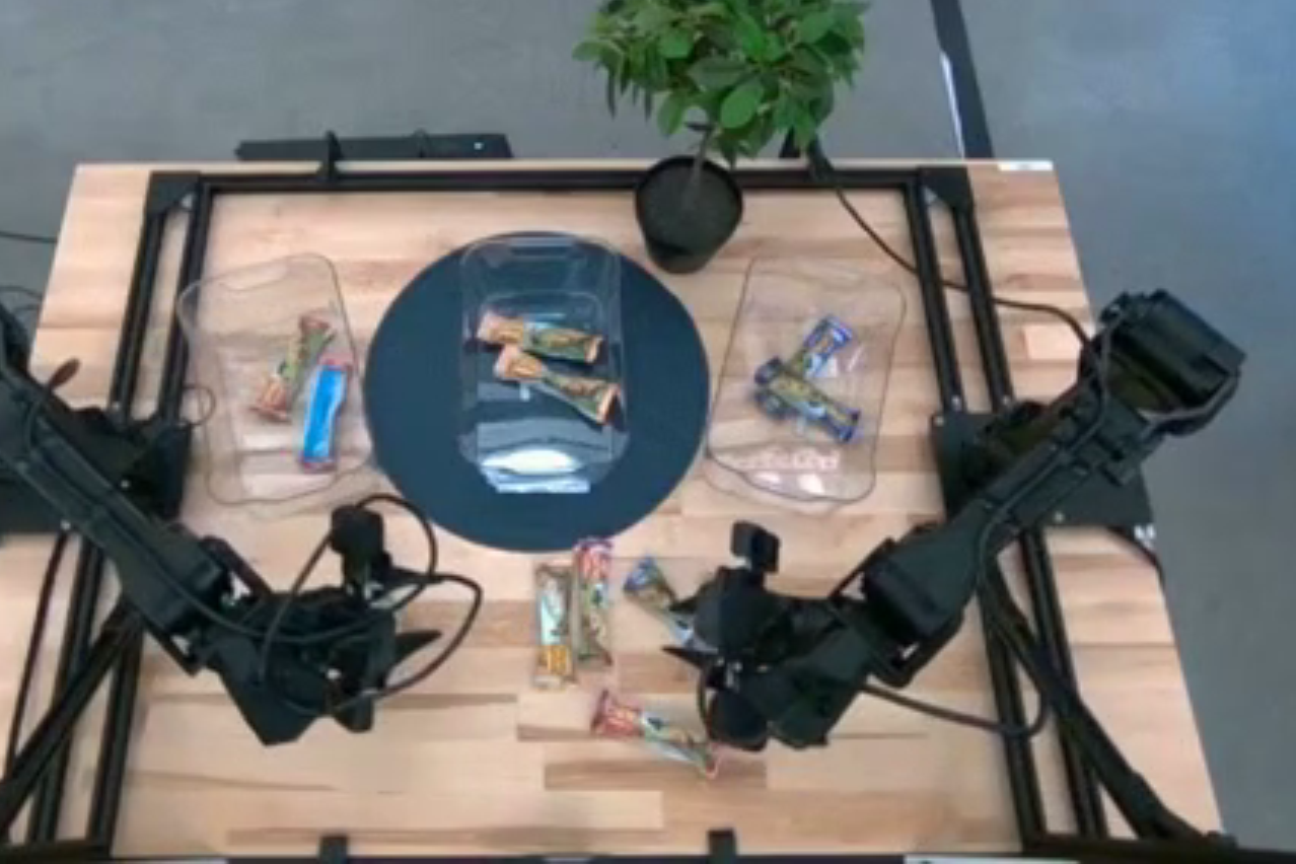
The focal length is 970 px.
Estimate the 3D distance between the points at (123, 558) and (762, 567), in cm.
51.8
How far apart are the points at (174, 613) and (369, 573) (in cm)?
17.1
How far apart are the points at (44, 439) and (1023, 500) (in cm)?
67.6
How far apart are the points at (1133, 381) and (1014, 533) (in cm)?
14.5
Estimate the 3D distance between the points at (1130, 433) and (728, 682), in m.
0.374
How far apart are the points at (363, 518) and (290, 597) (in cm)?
8.5
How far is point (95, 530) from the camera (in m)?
0.688
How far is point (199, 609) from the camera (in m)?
0.724
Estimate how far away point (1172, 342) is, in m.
0.658
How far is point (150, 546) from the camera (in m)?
0.706
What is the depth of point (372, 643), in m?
0.754
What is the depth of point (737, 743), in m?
0.779
